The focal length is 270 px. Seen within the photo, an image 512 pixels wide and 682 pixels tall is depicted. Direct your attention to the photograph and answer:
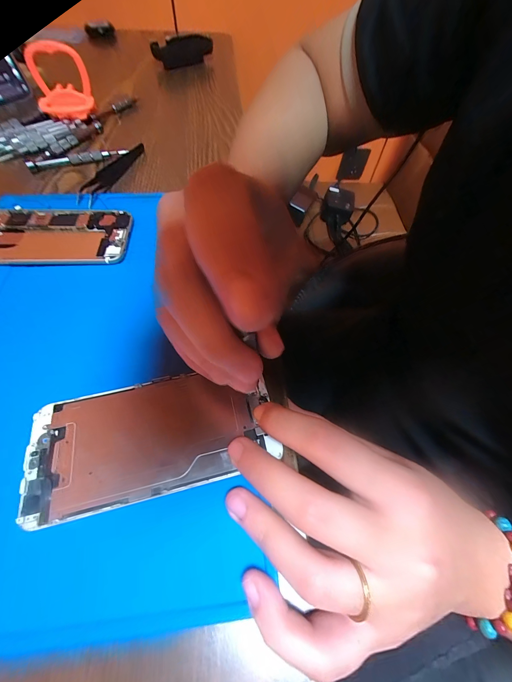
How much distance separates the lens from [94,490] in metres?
0.138

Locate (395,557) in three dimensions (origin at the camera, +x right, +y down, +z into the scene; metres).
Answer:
(0.056, 0.087, 0.109)

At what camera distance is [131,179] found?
29.4 centimetres

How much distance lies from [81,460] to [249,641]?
0.115 meters

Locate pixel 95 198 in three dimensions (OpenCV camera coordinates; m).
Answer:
(-0.159, -0.142, 0.270)

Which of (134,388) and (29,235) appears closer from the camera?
(134,388)

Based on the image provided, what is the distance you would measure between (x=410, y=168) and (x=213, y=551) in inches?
38.16

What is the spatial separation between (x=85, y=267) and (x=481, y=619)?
35.1 cm

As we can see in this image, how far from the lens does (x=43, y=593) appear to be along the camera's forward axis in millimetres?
120

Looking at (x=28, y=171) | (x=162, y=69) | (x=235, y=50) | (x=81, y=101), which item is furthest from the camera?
(x=235, y=50)

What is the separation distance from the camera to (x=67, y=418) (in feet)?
0.510

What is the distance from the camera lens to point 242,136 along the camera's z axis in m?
0.254

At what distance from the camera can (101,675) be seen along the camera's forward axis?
0.110 metres

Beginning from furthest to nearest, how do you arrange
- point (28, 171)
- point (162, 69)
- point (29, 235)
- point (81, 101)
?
point (162, 69) > point (81, 101) > point (28, 171) > point (29, 235)

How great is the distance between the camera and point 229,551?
0.432 feet

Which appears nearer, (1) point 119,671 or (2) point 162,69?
(1) point 119,671

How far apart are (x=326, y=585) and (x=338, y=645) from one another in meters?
0.029

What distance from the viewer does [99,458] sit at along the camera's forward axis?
5.76 inches

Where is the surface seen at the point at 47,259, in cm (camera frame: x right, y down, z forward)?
(-16.6, -6.5, 21.6)

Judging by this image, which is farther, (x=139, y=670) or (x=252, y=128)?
(x=252, y=128)

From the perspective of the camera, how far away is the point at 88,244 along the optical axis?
0.768 feet

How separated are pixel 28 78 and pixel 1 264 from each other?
37.9 cm
